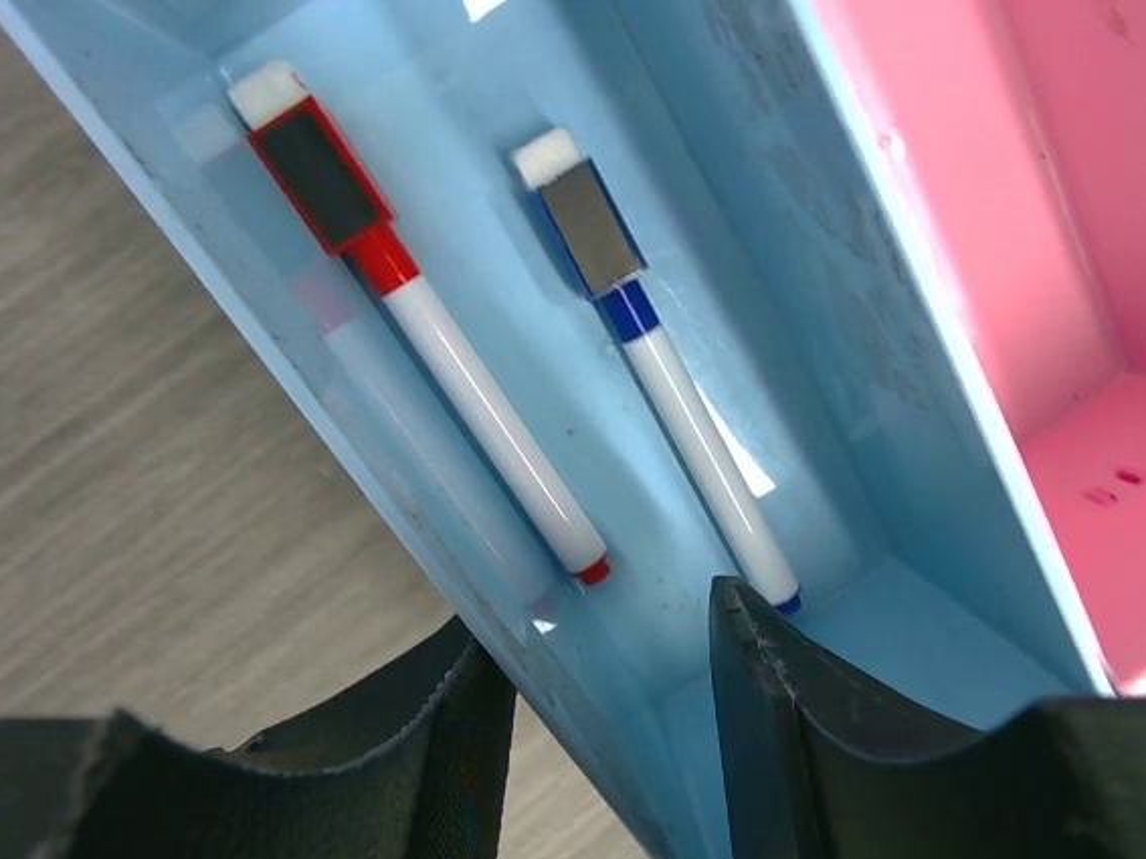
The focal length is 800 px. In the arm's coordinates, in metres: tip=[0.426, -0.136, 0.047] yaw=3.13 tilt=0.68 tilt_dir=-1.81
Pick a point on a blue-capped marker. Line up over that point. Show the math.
Blue-capped marker: at (564, 180)
Spot straight below the gripper: (606, 555)
Error right in the image ≈ -0.009 m
Error up in the image ≈ 0.074 m
Image right, in the arm's axes = (cos(yaw), sin(yaw)) = (cos(3.13), sin(3.13)) = (-1.000, 0.012)
Image up, in the arm's axes = (-sin(yaw), cos(yaw)) = (-0.012, -1.000)
Move = error right × image right + error up × image up = -0.009 × (-1.000, 0.012) + 0.074 × (-0.012, -1.000) = (0.008, -0.074) m
New position = tip + move = (0.426, -0.136) + (0.008, -0.074) = (0.434, -0.210) m
Distance to move = √(0.008² + (-0.074)²) = 0.074 m
Lined up before moving (within 0.02 m)? 0.074 ≥ 0.02, so no
